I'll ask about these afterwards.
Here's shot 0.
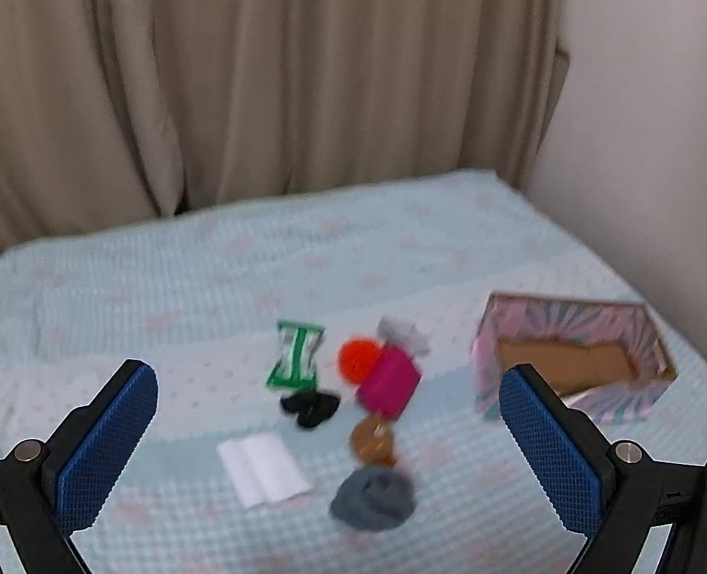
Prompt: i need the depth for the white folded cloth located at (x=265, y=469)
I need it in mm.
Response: ~487 millimetres

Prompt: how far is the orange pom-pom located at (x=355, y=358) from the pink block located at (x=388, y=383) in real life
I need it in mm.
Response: ~77 millimetres

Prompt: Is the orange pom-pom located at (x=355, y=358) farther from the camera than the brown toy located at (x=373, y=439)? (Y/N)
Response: Y

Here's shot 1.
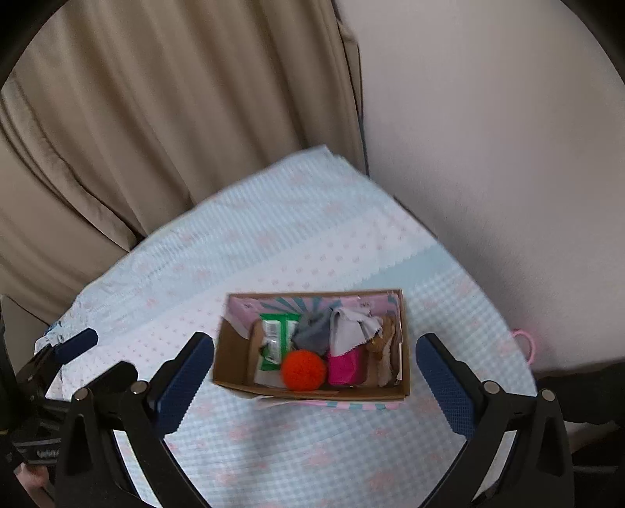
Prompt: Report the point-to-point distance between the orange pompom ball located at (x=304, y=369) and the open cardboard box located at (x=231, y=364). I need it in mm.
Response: ~148 millimetres

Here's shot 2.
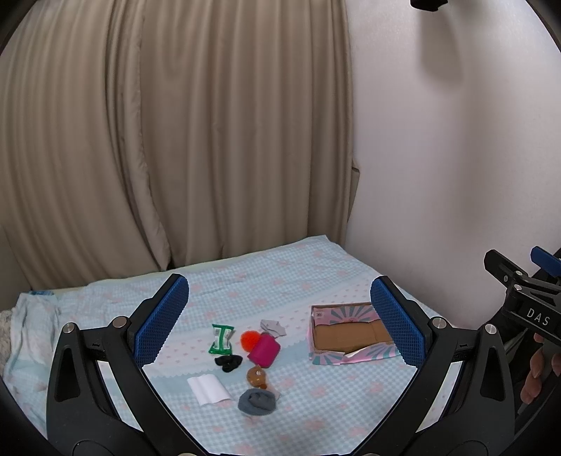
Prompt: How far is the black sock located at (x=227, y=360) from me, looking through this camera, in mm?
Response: ~531 millimetres

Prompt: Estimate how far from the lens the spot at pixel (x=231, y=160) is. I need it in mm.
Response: ~972 millimetres

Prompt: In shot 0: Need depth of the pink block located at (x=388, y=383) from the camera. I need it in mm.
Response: ~547 millimetres

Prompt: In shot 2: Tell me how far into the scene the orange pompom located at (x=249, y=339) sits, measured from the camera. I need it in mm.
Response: ~593 millimetres

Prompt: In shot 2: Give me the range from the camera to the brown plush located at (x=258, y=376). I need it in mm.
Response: ~469 millimetres

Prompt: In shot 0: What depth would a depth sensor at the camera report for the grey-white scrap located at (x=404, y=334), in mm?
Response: ~672 millimetres

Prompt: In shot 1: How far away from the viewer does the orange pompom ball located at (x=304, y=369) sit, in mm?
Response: ~345 millimetres

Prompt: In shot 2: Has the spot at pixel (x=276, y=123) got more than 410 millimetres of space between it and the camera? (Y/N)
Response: Y

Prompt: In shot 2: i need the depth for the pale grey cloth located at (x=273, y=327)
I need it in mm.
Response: ~670 millimetres

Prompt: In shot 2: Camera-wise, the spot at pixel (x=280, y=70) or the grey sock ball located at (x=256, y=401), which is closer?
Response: the grey sock ball located at (x=256, y=401)

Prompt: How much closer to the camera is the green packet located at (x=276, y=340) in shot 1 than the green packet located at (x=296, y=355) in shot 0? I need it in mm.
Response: 243 millimetres

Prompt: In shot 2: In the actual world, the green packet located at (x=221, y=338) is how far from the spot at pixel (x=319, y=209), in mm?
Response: ~914 millimetres

